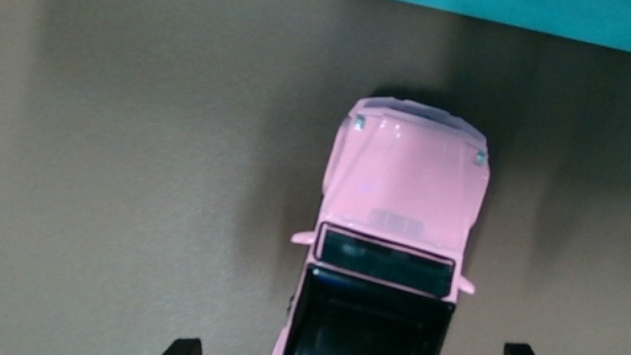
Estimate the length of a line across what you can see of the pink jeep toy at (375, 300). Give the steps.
Actual span ≈ 4.4 cm
Edges: (299, 284), (451, 316)
Span in pixels = √((451 - 299)² + (316 - 284)²) = 155 px
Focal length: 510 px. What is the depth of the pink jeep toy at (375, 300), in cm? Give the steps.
Depth = focal length × actual span / span in pixels = 510 × 4.4 / 155 = 14.5 cm
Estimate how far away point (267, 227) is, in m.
0.189
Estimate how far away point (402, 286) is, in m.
0.144
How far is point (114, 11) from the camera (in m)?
0.180
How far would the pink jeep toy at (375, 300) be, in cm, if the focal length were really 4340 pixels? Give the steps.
Depth = focal length × actual span / span in pixels = 4340 × 4.4 / 155 = 123.2 cm
